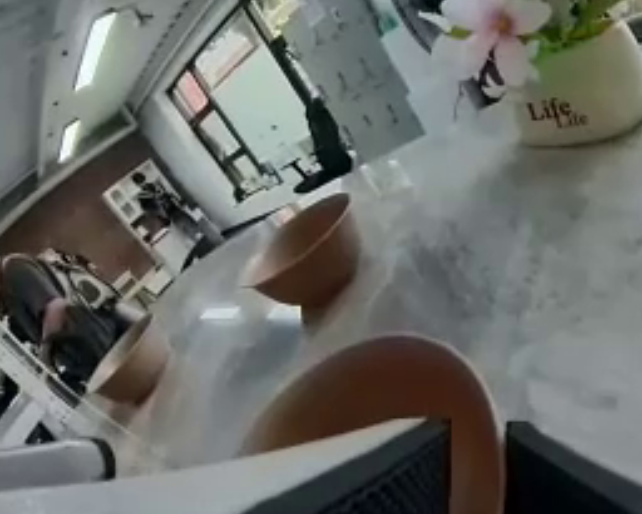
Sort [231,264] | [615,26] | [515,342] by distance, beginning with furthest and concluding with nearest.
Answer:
[231,264]
[615,26]
[515,342]

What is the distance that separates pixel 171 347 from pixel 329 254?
12.78 inches

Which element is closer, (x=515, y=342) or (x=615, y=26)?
(x=515, y=342)

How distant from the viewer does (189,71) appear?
216.00 inches

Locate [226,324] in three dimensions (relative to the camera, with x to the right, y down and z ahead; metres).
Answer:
(-0.104, 0.073, 0.444)

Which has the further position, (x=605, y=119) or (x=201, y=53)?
(x=201, y=53)

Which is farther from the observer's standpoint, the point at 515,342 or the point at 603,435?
the point at 515,342

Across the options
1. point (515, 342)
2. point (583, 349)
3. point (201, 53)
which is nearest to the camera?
point (583, 349)

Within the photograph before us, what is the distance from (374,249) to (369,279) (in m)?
0.043

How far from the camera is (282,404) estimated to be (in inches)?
6.28

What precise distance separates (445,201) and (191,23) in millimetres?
5218

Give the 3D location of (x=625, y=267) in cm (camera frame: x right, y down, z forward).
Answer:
(14.0, 0.6, 13.9)

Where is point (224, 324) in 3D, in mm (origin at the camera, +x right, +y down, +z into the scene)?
(-108, 73, 446)

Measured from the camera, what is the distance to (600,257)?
15.6cm

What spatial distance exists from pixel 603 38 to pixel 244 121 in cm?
565.3

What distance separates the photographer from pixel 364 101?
10.614 feet

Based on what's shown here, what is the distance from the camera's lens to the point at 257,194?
5.960m

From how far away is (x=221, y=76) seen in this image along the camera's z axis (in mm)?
5166

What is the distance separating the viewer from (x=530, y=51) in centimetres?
18.3

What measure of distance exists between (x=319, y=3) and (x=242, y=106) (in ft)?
8.446

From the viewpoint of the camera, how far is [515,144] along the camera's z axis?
0.323m

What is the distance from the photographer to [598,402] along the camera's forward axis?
110mm

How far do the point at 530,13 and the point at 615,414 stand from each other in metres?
0.210
